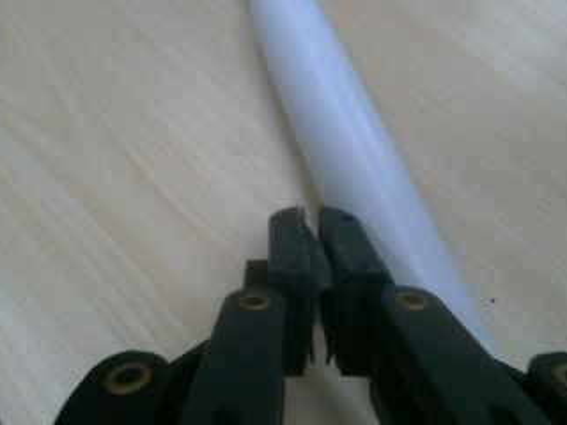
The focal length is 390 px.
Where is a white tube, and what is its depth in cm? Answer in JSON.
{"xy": [364, 185], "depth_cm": 9.4}
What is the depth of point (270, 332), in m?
0.061
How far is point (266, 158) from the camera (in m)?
0.130
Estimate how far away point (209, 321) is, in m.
0.112
